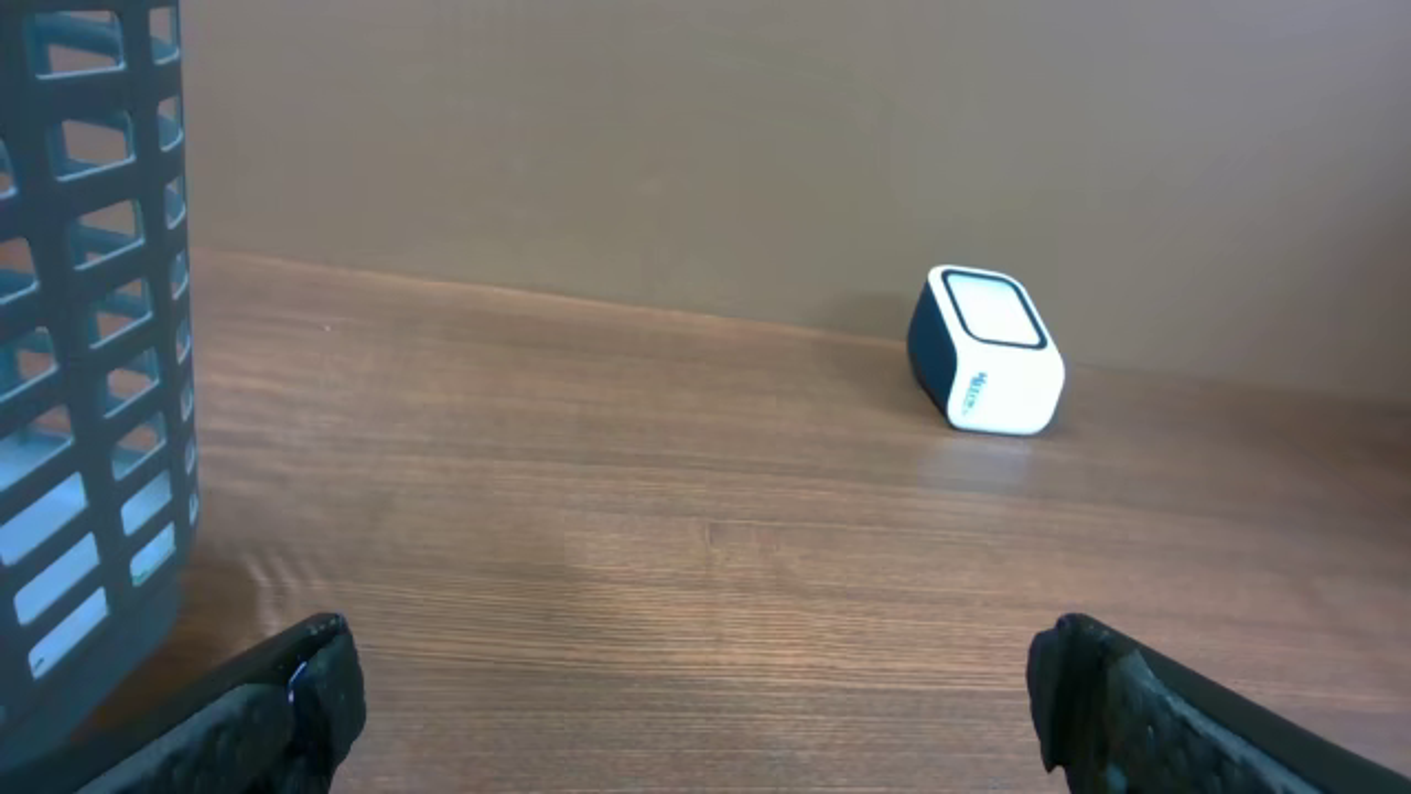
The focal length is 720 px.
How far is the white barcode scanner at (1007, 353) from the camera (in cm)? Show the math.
Real size ~ 11.5 cm
Opposite edges: (910, 341), (1061, 360)
Apparent size = sqrt((1061 - 910)**2 + (360 - 341)**2) = 152 px
Distance from the camera = focal length * real size / apparent size = 720 * 11.5 / 152 = 54.5 cm
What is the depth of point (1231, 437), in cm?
61.5
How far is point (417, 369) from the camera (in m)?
0.48
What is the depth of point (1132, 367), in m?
0.71
